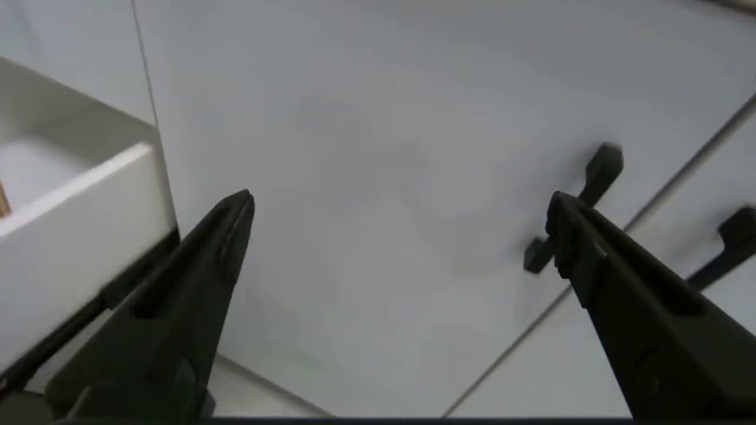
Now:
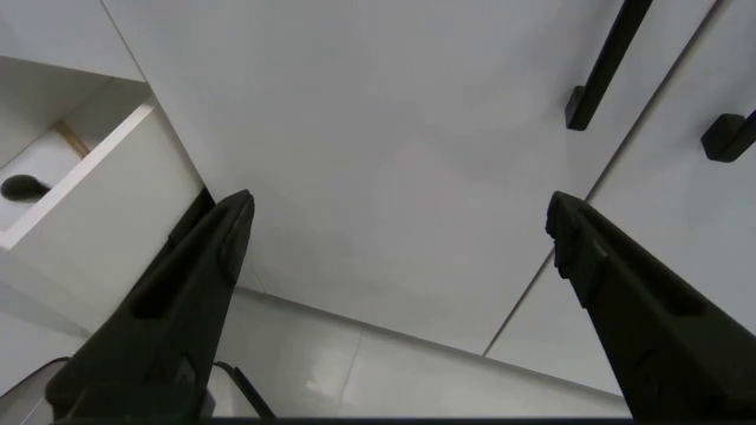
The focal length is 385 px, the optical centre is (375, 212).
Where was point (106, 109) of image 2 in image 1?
[98, 128]
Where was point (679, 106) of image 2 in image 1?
hidden
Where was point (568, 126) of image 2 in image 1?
[526, 268]
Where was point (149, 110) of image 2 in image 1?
[148, 149]
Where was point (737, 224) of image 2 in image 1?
hidden
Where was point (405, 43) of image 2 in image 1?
[404, 168]
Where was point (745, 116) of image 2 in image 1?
hidden
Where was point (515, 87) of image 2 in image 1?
[487, 226]
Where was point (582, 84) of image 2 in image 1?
[542, 238]
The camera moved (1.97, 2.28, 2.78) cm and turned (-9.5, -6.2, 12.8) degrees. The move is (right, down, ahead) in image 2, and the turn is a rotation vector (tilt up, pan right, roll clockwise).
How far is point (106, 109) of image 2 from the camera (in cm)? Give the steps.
In image 1: (98, 128)
Lens distortion: small
Corrected for the turn = (98, 128) rotated by (9.5, 6.2, -12.8) degrees = (130, 125)
Parallax in x = 130 - 106 = 24 px
Pixels from centre = 130 - 375 = -245 px
Depth = (focal length · move right - pixels from centre · move ahead) / parallax = (385 · 1.97 - (-245) · 2.78) / 24 = (758.45 - (-681.1)) / 24 = 1439.55 / 24 = 60.0 cm
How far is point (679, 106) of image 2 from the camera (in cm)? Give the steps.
In image 1: hidden, so can't triangulate
Depth by eye ≈ 23.2 cm
